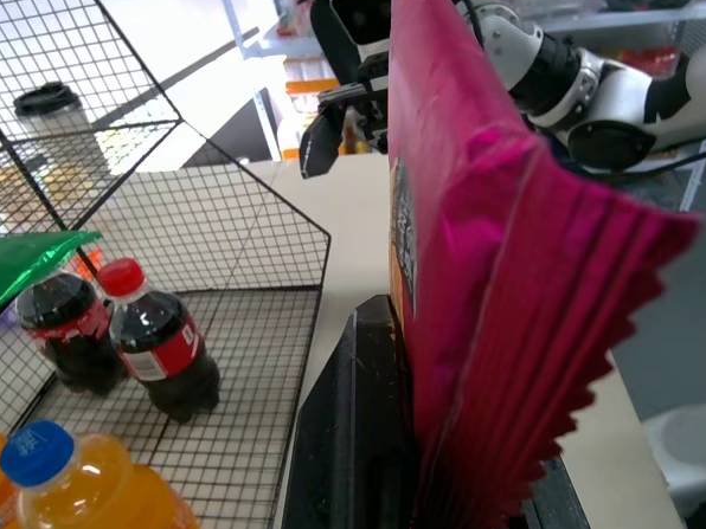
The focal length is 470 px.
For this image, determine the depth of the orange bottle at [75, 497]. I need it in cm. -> 23.3cm
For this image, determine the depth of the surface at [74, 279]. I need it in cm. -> 38.4cm
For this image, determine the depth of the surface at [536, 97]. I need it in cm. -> 35.9cm
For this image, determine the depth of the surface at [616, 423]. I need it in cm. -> 33.9cm
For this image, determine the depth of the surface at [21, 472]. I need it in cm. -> 21.6cm
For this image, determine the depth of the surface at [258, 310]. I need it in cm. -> 48.5cm
